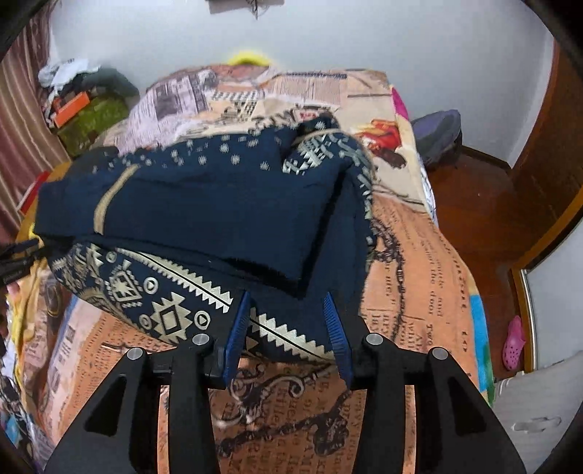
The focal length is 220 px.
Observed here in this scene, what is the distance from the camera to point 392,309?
0.494 feet

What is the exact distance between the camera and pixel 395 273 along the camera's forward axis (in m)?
0.166

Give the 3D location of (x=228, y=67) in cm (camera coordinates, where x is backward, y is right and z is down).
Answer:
(-51.6, -17.0, -52.6)

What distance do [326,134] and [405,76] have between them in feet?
4.171

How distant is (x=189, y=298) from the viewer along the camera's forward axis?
12.7cm

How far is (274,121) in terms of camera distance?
0.406 m

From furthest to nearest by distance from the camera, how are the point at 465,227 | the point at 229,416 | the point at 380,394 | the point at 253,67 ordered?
the point at 465,227, the point at 253,67, the point at 229,416, the point at 380,394

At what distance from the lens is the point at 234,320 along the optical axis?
0.088 m

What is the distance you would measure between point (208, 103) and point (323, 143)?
417 mm

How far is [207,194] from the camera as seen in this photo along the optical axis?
15.4 cm

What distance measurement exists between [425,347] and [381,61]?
1.389 meters

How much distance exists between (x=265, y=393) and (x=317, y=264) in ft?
0.278

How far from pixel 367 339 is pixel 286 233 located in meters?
0.075

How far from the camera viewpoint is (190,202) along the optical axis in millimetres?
151

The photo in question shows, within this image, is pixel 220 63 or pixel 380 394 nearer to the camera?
pixel 380 394

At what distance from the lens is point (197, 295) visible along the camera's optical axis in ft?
0.417

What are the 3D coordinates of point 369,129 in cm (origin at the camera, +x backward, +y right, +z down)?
(-41.6, 18.3, -24.1)

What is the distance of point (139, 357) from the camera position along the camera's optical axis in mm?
60

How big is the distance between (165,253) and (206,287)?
0.041 meters

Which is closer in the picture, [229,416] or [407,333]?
[229,416]

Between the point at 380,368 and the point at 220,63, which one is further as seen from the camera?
the point at 220,63

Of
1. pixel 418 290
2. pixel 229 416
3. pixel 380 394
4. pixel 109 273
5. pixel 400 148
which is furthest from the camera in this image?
pixel 400 148

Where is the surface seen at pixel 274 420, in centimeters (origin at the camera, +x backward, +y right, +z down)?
(-10.1, -0.6, 10.4)
